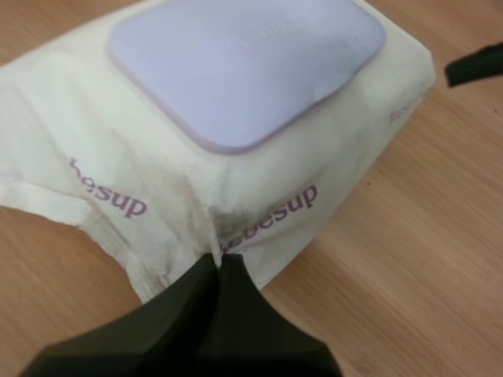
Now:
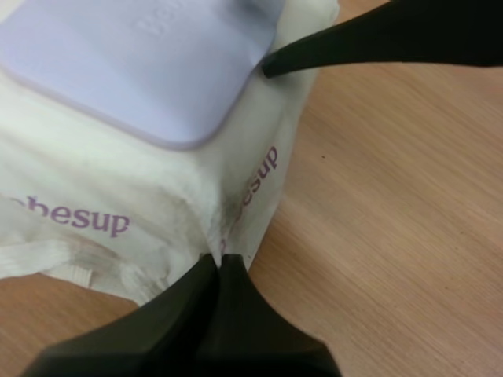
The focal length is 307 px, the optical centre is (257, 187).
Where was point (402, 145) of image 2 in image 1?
[447, 175]
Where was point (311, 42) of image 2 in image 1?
moved
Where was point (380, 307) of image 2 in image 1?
[425, 340]
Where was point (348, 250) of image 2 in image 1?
[393, 279]
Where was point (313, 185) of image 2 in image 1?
[360, 212]
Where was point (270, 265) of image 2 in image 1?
[317, 289]
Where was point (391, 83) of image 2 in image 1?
[436, 111]
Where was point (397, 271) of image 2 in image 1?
[442, 303]
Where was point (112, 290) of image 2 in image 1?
hidden
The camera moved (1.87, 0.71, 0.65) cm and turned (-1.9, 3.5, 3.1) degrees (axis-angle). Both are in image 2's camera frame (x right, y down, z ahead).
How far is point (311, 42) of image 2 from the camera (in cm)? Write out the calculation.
Match in image 1: it moved, so can't triangulate
Depth by eye: about 10.1 cm
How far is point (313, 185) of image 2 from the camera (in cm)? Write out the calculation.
Match in image 1: (360, 212)
Lens distortion: small
Corrected for the turn = (360, 212) rotated by (1.9, -3.5, -3.1) degrees = (340, 196)
Disparity in x = 340 - 313 = 27 px
Pixels from centre = 340 - 257 = 83 px
Depth = (focal length * move right - pixels from centre * move ahead) / disparity = (307 * 1.87 - 83 * 0.65) / 27 = (574.09 - 53.95) / 27 = 520.14 / 27 = 19.3 cm
